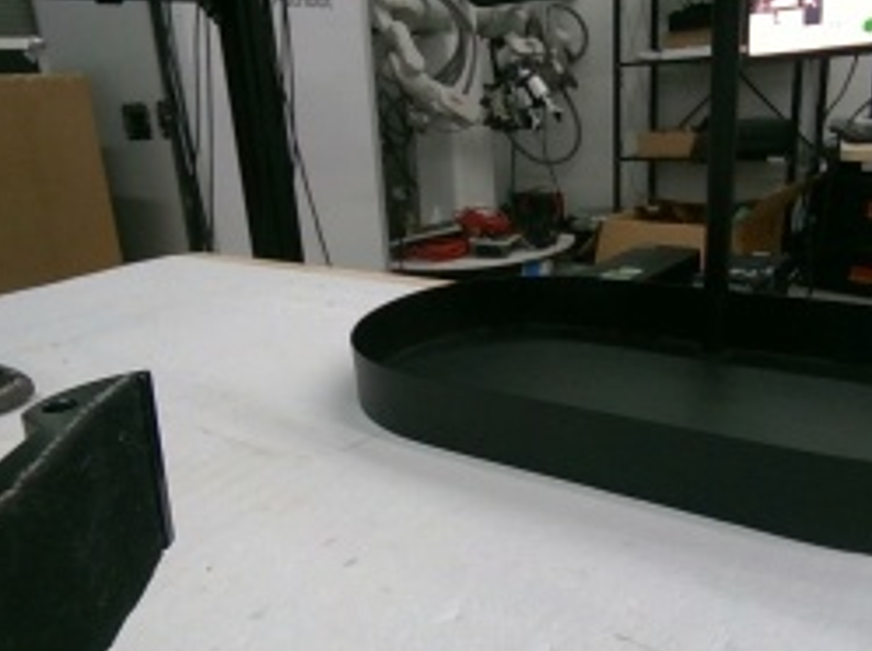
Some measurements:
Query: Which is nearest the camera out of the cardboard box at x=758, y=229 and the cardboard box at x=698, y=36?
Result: cardboard box at x=758, y=229
